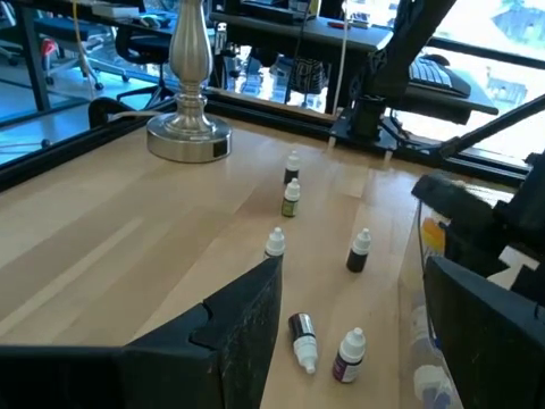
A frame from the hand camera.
**From the viewpoint of this shot, is pixel <335, 58> under 580 mm away?**
No

**Is pixel <42, 161> nearer the camera than pixel <370, 364> is?**
No

**what's the real distance pixel <3, 168> to pixel <335, 58>
Answer in millimetres. Digits only.**
803

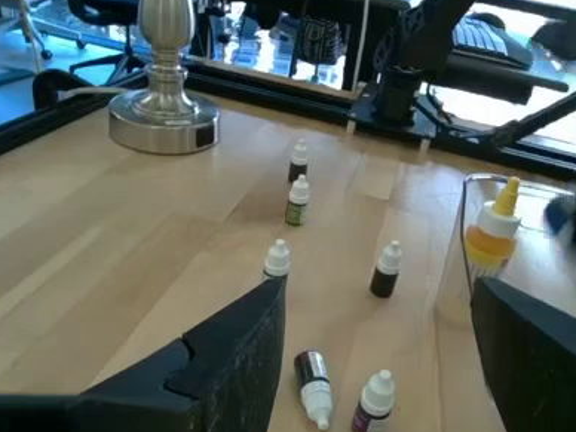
**From the viewpoint of this shot, is pixel <388, 256> under 230 mm away?**
No

**Is pixel <123, 55> nearer the camera than pixel <187, 205> is?**
No

**what's the real distance pixel <123, 55> to pixel <187, 205>
Answer in millimetres. Digits only.**
3123

